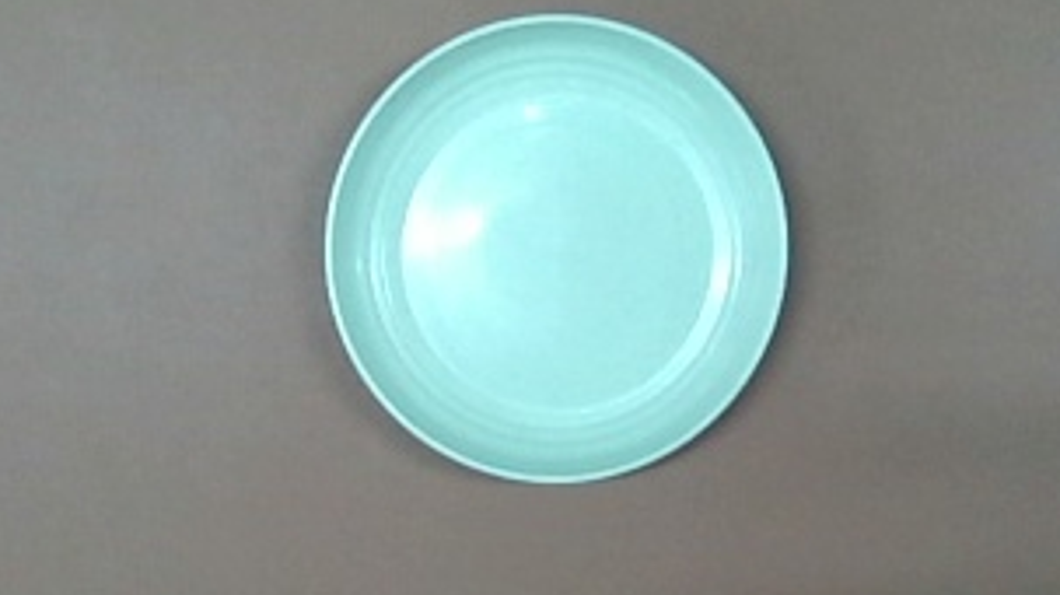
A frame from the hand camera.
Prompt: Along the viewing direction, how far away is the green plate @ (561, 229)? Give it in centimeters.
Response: 60.5 centimeters

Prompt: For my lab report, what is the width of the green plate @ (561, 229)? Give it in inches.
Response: 7.8 inches

